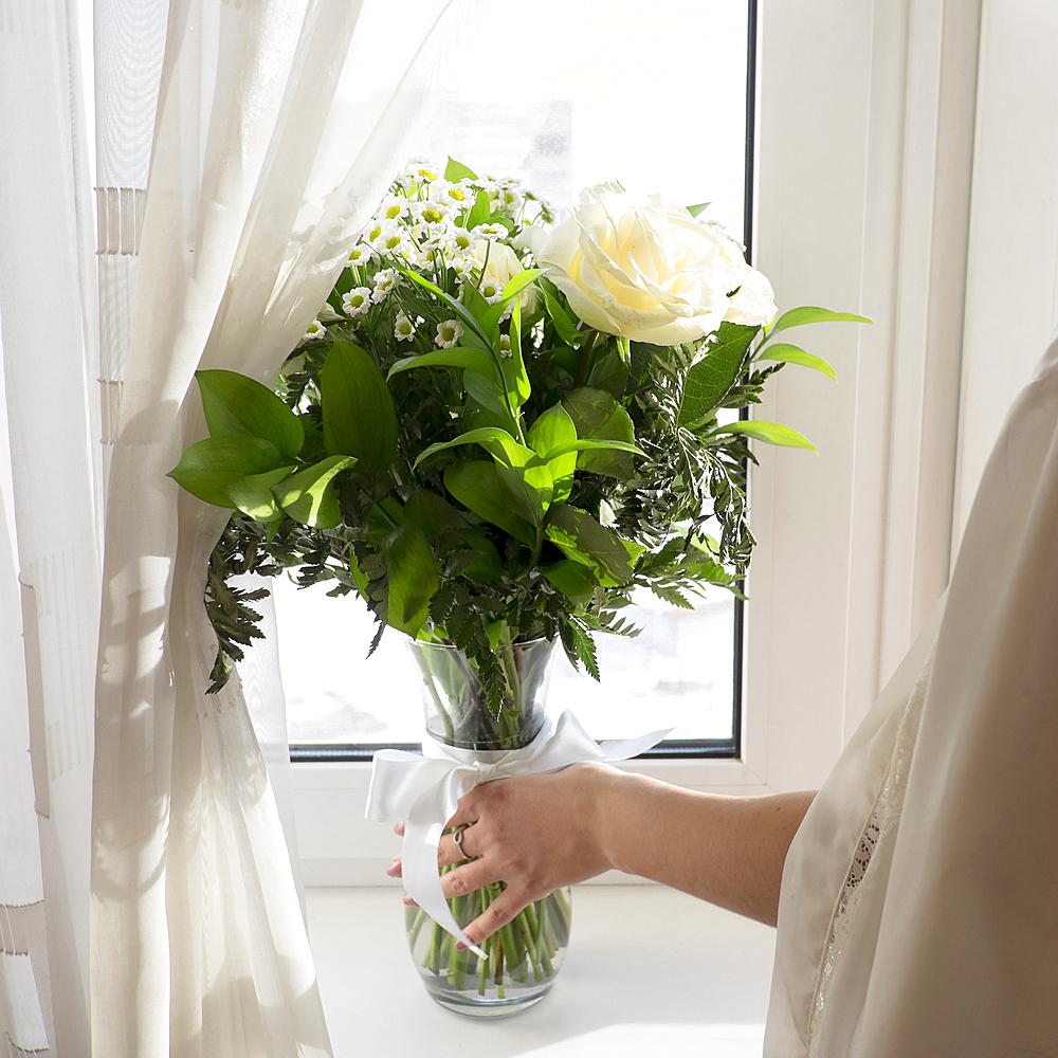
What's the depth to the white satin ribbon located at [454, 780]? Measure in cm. 93.7 centimeters
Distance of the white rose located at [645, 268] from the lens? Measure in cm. 79.4 centimeters
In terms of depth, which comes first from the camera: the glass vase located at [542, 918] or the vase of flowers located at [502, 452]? The vase of flowers
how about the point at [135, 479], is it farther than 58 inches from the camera No
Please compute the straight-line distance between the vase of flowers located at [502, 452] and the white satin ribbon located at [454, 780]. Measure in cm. 26.5 centimeters
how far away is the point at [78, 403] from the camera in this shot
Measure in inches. 33.9 inches
